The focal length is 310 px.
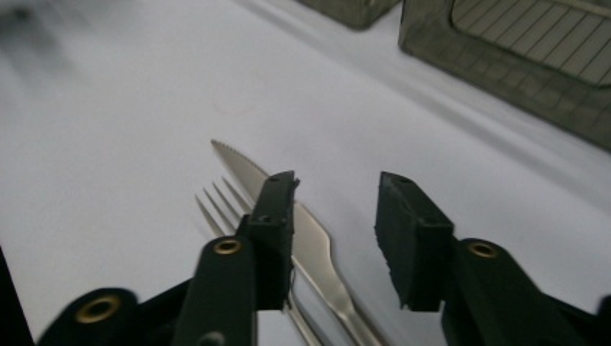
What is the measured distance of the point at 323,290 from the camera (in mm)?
143

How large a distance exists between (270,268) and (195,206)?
4.53 inches

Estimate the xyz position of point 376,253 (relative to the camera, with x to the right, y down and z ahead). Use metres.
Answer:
(0.034, 0.038, 0.148)

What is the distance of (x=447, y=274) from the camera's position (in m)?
0.07

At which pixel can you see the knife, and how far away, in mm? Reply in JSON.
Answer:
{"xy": [248, 173], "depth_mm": 182}

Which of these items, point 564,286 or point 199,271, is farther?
point 564,286

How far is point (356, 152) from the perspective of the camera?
179 millimetres

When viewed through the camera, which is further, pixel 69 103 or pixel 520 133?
pixel 69 103

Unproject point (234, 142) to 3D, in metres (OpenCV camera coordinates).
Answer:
(-0.044, -0.019, 0.196)

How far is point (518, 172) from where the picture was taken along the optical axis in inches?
6.25

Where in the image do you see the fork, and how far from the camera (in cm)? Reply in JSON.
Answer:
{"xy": [225, 208], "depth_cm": 17.3}

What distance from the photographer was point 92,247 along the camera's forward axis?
0.568 ft

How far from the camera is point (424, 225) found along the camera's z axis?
2.82 inches

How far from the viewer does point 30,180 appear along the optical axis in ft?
0.68

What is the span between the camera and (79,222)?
183mm

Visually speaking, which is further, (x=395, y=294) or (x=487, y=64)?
(x=487, y=64)

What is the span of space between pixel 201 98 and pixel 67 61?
0.493ft

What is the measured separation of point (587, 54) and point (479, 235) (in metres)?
0.14

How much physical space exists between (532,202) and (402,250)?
0.359ft
